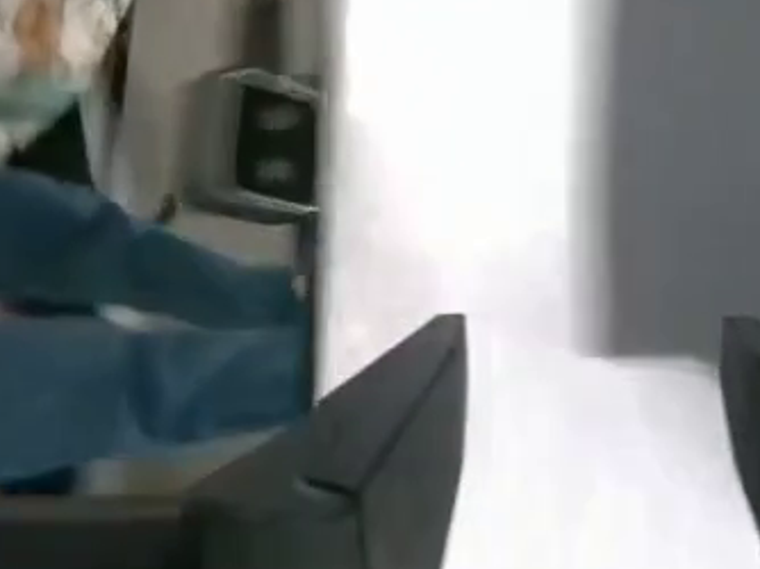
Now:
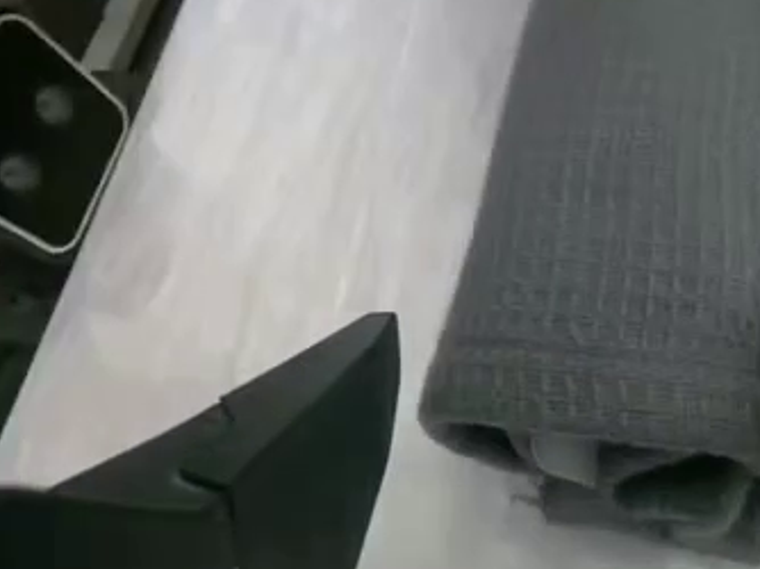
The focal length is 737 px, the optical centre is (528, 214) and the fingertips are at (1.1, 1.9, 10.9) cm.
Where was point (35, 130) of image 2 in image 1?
[277, 139]
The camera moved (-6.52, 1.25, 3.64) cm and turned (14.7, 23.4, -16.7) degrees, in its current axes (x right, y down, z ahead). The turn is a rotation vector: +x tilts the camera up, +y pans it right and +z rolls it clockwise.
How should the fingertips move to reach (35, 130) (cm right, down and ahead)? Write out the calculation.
In image 1: (277, 139)
Lens distortion: small
Corrected for the turn = (277, 139) rotated by (-14.7, -23.4, 16.7) degrees = (-118, 195)
Shift in x = -118 - 35 = -153 px
Pixels from centre = -118 - 528 = -646 px
Depth = (focal length × move right - pixels from centre × move ahead) / shift = (737 × (-6.52) - (-646) × 3.64) / (-153) = (-4805.24 - (-2351.44)) / (-153) = -2453.8 / (-153) = 16.0 cm
Right of the camera = (x - centre x) × depth / focal length = (35 - 528) × 16.0 / 737 = -10.7 cm
Down from the camera = (y - centre y) × depth / focal length = (130 - 214) × 16.0 / 737 = -1.8 cm
Offset = (right, down, depth) - fingertips = (-10.7, -1.8, 16.0) - (1.1, 1.9, 10.9) = (-11.8, -3.7, 5.1) cm
Between the fingers? no
